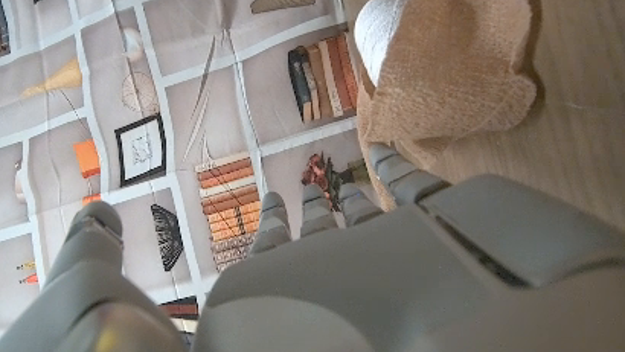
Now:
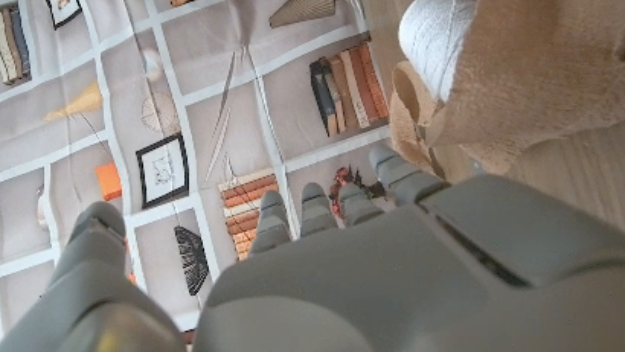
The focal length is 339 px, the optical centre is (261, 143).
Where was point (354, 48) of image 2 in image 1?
[331, 38]
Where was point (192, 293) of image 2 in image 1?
[166, 269]
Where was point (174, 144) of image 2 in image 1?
[153, 124]
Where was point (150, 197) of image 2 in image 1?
[127, 175]
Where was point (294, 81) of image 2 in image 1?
[273, 68]
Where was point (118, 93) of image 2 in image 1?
[98, 71]
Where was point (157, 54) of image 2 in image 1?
[138, 33]
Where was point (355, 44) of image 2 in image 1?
[333, 35]
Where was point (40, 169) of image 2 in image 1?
[18, 144]
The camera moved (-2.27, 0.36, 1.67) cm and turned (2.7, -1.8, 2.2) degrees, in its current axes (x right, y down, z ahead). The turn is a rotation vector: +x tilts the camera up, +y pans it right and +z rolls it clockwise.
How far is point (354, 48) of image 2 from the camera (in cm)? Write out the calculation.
Same point in image 1: (331, 38)
Lens distortion: small, but non-square pixels can throw off triangulation
Estimated depth ≈ 57.7 cm
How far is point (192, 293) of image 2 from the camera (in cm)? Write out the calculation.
Same point in image 1: (166, 269)
Lens distortion: small, but non-square pixels can throw off triangulation
Estimated depth ≈ 59.0 cm
